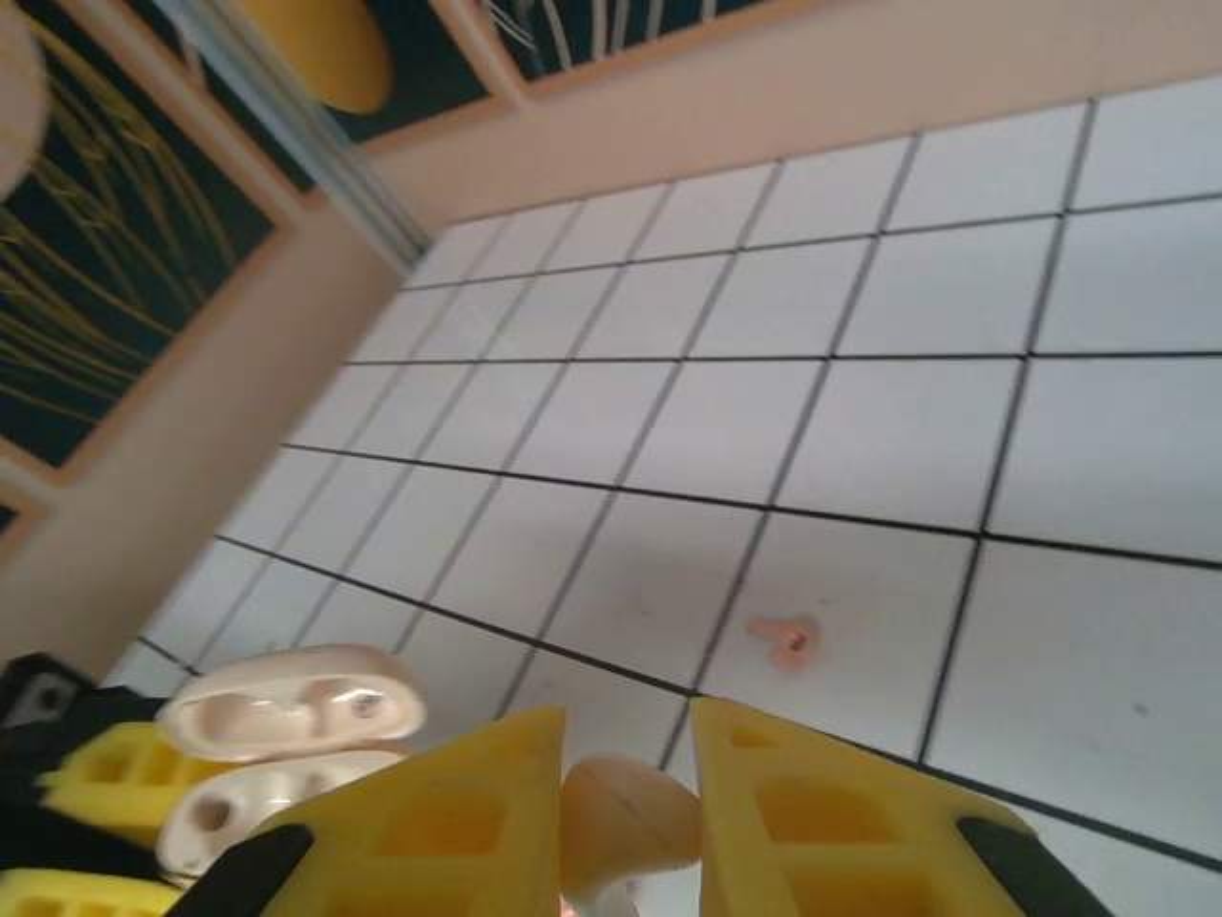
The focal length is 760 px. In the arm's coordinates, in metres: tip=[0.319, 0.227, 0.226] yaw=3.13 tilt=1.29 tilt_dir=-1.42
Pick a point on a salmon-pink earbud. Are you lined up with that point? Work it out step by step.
Salmon-pink earbud: at (783, 640)
Going straight down, the gripper lands at: (638, 753)
Gap right in the picture ≈ -0.030 m (measured in the arm's xy plane; from this camera angle, the point appears right of the landing spot)
Gap up in the picture ≈ 0.132 m
Picture right, in the arm's axes = (cos(yaw), sin(yaw)) = (cos(3.13), sin(3.13)) = (-1.000, 0.012)
Picture up, in the arm's axes = (-sin(yaw), cos(yaw)) = (-0.012, -1.000)
Move = gap right · picture right + gap up · picture up = -0.030 · (-1.000, 0.012) + 0.132 · (-0.012, -1.000) = (0.028, -0.132) m
Goal = tip + move = (0.319, 0.227) + (0.028, -0.132) = (0.347, 0.095) m
Distance to move = √(0.028² + (-0.132)²) = 0.135 m
Lined up (within 0.02 m)? 0.135 ≥ 0.02, so no
